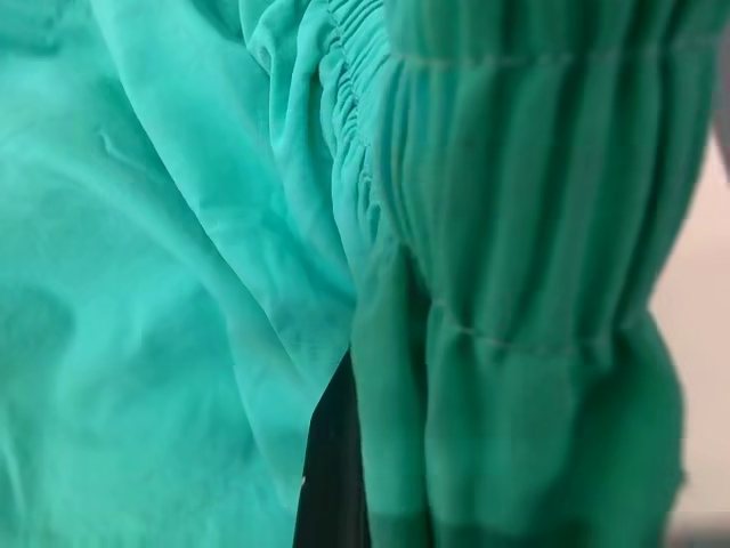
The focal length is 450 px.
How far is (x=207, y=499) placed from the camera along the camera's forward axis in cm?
9.9

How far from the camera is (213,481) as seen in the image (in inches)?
3.90

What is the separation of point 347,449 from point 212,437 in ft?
0.172

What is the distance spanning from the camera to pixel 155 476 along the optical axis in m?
0.102

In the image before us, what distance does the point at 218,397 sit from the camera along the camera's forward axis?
10.2cm

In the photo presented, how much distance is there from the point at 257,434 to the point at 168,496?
0.025 meters

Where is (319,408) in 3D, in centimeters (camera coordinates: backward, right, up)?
(-6.9, -0.6, -2.0)

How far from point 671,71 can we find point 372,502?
66mm

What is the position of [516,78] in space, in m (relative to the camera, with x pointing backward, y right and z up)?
(-0.065, 0.022, 0.028)

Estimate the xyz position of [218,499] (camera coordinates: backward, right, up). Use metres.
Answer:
(-0.098, -0.031, -0.049)

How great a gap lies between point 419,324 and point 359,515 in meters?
0.026

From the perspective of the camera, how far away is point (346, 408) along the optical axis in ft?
0.216

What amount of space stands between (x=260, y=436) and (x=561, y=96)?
0.282ft

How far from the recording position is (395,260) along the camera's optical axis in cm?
6.4

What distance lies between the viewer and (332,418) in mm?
66

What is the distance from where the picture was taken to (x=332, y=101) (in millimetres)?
94

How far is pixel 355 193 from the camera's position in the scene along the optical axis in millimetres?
84
